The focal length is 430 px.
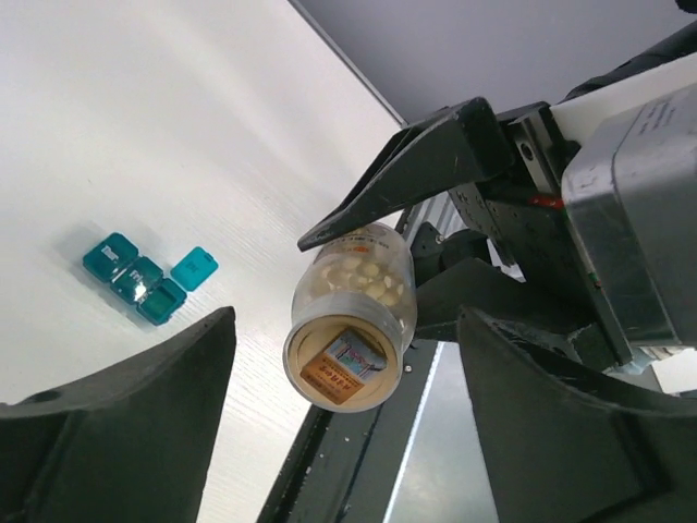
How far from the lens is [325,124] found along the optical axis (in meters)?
0.60

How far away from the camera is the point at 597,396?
71mm

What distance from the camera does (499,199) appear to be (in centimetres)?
16.1

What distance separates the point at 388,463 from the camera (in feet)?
1.68

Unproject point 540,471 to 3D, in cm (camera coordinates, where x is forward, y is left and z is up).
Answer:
(8.5, -3.8, -4.2)

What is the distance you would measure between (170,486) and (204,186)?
16.04 inches

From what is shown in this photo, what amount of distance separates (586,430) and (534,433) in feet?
0.07

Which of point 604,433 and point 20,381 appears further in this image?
point 20,381

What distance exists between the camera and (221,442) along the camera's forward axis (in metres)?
0.40

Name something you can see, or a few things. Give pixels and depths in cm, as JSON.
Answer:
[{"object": "containers", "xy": [136, 280], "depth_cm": 37.5}]

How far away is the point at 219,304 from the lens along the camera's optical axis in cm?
43.9

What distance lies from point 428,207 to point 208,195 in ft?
1.21

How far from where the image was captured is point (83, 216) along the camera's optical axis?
38.1 cm

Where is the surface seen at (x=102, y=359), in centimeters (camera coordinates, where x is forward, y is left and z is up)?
(36.2, 21.4, -8.1)

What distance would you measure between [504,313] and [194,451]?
118mm

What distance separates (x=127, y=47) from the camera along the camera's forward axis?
17.67 inches

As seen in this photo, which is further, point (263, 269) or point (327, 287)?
point (263, 269)

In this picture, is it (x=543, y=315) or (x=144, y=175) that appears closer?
(x=543, y=315)
